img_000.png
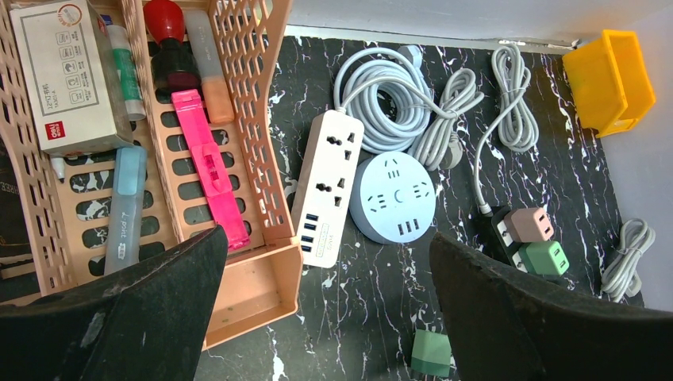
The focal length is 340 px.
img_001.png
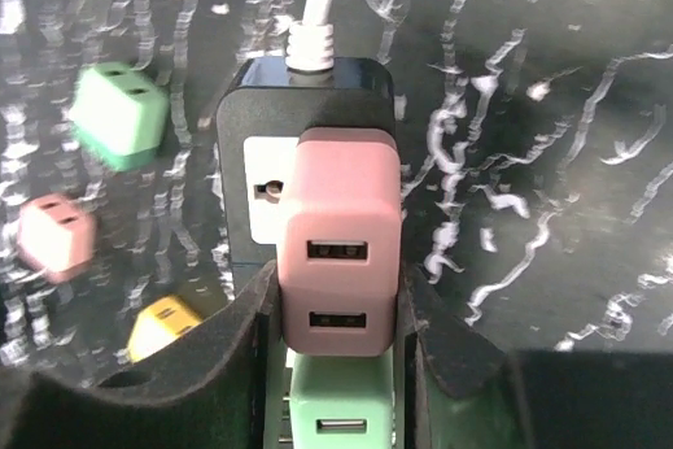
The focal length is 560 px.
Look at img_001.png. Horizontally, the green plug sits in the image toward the left.
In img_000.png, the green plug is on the right.
